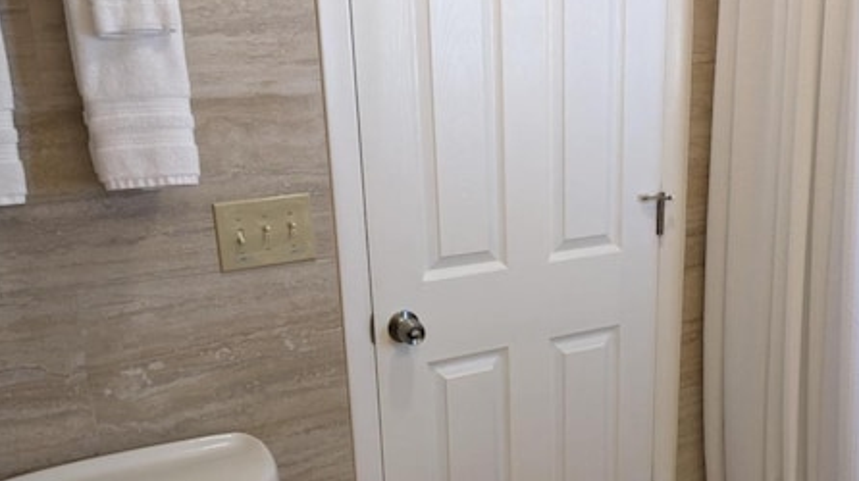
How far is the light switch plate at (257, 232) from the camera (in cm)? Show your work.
Opposite edges: (216, 238), (313, 226)
Real size ≈ 16.7 cm
Size in the image = √((313 − 216)² + (238 − 226)²) = 98 px
Focal length ≈ 960 px
Depth = focal length × real size ÷ size in the image = 960 × 16.7 ÷ 98 = 163.6 cm
